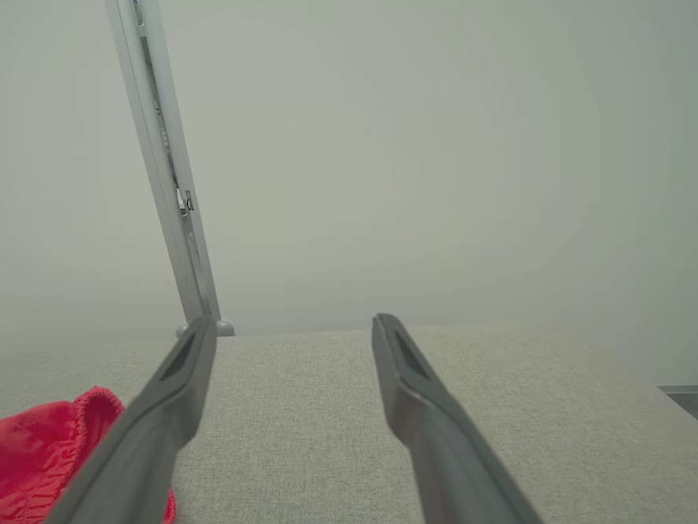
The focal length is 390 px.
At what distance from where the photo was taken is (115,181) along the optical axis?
0.63 m

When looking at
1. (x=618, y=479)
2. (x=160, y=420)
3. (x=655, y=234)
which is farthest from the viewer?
(x=655, y=234)

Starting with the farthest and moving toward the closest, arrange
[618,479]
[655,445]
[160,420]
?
[655,445]
[618,479]
[160,420]

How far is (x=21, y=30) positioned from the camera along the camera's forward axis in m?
0.54

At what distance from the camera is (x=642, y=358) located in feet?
2.58

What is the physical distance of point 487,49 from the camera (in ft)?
1.99

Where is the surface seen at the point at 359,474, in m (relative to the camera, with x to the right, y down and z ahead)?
(0.007, 0.142, 0.252)

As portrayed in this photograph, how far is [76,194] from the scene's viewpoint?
0.63 m

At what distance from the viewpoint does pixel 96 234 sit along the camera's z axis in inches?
25.75

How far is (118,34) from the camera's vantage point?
56.2cm

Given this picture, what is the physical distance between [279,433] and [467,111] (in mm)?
548

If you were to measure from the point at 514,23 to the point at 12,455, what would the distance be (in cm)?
73.8

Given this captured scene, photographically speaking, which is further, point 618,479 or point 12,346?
point 12,346

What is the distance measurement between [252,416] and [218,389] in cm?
5.6

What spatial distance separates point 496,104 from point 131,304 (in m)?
0.72

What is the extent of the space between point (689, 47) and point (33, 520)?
0.88 metres

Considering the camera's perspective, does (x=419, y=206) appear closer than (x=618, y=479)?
No

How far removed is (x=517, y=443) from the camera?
0.28 metres

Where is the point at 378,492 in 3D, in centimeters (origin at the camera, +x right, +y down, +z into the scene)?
(1.9, 14.7, 24.0)

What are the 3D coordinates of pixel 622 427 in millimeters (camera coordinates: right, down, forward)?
(203, 124, 307)

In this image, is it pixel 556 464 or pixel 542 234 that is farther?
pixel 542 234

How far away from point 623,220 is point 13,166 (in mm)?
1039

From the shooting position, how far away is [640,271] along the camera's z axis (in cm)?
72.6
